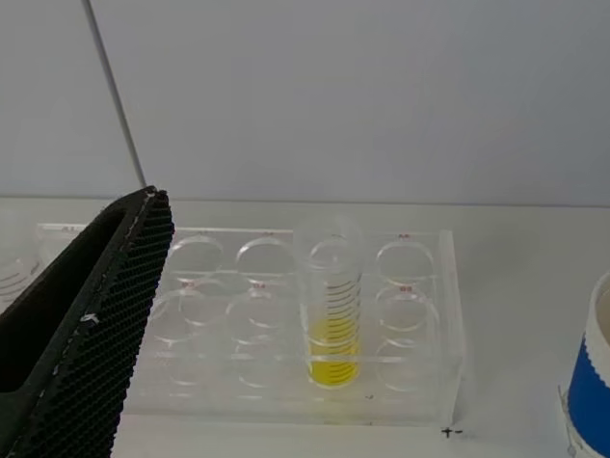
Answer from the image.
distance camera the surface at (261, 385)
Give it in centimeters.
34.2
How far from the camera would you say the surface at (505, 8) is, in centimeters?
34.6
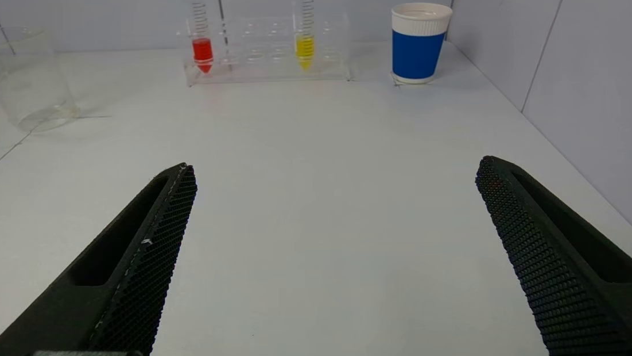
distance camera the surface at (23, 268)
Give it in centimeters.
27.5
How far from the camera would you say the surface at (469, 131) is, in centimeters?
42.3
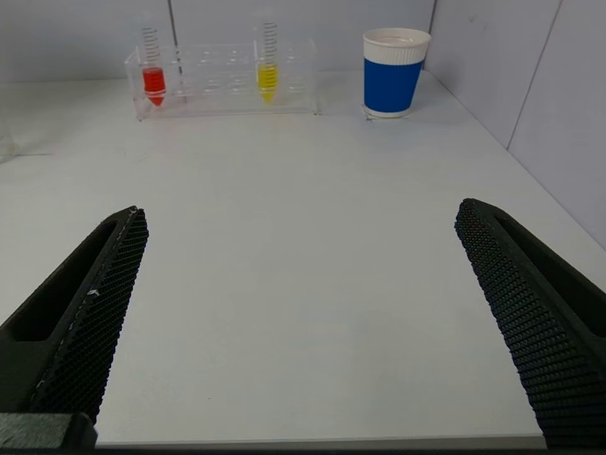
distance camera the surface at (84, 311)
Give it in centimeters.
8.2
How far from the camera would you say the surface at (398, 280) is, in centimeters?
30.4
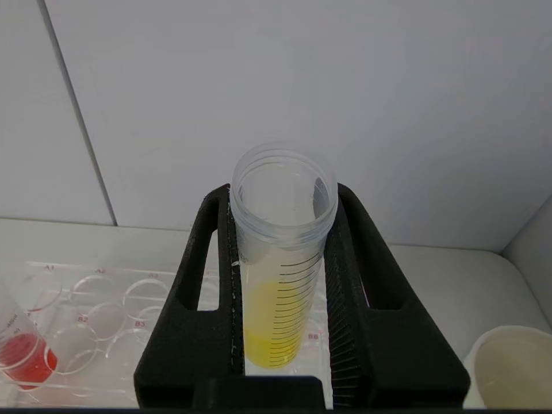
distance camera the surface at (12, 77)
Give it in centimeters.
25.5
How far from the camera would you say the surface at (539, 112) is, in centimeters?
28.6
